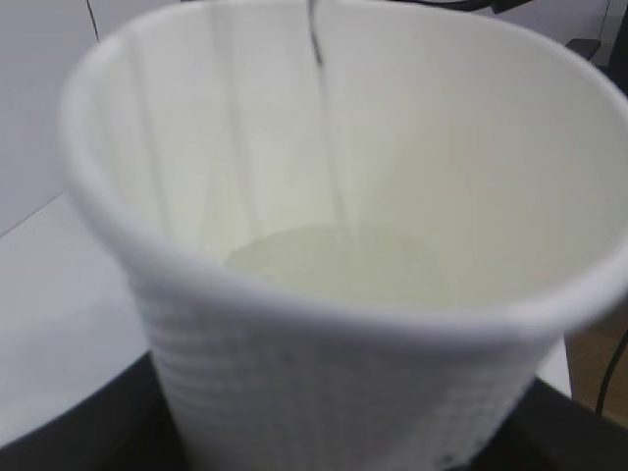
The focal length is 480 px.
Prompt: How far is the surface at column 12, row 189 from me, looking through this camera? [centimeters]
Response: The camera is 56.8 centimeters from the surface at column 12, row 189.

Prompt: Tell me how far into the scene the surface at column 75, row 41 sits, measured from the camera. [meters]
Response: I'd estimate 0.599 meters.

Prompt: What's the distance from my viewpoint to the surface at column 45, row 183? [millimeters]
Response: The surface at column 45, row 183 sits about 609 millimeters away.

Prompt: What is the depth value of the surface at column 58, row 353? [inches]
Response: The depth is 16.4 inches.

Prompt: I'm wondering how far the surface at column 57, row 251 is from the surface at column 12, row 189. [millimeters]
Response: ~100 millimeters

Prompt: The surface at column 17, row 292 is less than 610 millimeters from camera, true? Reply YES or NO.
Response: YES

